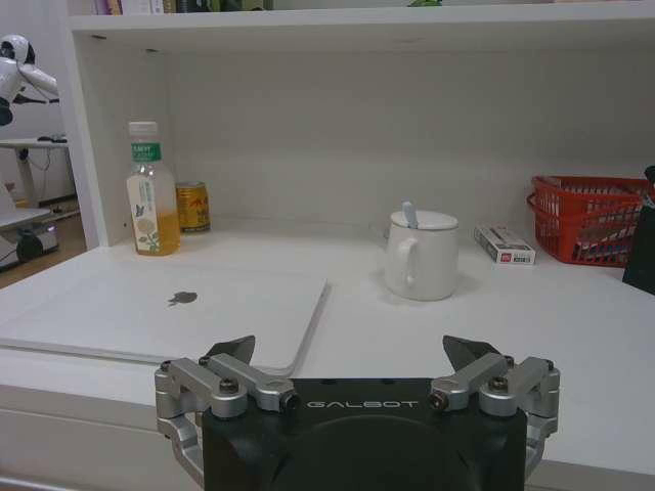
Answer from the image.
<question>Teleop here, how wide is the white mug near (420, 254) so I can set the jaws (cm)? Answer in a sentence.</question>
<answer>The estimated width of the white mug near (420, 254) is 8.9 cm.</answer>
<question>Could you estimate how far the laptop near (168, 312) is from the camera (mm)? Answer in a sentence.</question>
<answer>The laptop near (168, 312) appears at a camera distance of 434 mm.</answer>
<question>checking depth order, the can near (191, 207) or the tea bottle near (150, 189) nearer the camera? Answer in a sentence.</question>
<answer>For the can near (191, 207) versus the tea bottle near (150, 189), closer to the camera is the tea bottle.</answer>
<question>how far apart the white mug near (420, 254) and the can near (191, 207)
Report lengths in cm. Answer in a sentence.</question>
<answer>The vector from the white mug near (420, 254) to the can near (191, 207) has a length of 43.6 cm.</answer>
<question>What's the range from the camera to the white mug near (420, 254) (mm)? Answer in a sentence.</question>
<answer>From the viewpoint of this photo, the white mug near (420, 254) is 477 mm away.</answer>
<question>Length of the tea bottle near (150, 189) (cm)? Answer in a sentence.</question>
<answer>The maximum extent of the tea bottle near (150, 189) is roughly 20.0 cm.</answer>
